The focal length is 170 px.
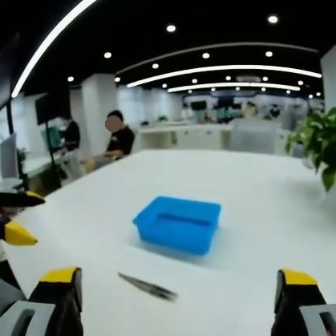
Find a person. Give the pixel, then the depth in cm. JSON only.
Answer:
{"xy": [116, 136], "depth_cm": 220.0}

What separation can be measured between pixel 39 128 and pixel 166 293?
4414 millimetres

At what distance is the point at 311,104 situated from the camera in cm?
340.6

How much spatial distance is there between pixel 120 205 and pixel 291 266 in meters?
0.499

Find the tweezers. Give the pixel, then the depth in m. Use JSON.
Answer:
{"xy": [147, 286], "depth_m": 0.237}

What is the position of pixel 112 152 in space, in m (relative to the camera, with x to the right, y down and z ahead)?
(-0.723, -0.219, 2.147)

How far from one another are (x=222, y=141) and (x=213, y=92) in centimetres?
316.6

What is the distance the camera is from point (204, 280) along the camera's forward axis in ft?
0.779

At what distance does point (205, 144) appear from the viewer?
262.6cm

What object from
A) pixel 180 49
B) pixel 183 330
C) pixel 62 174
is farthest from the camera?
pixel 180 49

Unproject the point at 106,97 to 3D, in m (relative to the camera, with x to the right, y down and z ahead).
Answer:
(-1.424, -1.651, 3.517)

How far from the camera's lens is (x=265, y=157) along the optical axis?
34.10 inches

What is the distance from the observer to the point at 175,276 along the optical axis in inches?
9.98

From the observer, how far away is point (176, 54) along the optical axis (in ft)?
10.639

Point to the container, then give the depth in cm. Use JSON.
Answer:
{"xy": [177, 221], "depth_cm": 41.0}

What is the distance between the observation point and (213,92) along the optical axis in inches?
194.98

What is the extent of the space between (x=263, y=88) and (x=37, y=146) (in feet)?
20.730

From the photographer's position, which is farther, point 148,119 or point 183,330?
point 148,119

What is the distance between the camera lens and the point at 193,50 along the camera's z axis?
9.800ft

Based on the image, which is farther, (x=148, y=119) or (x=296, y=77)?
(x=148, y=119)
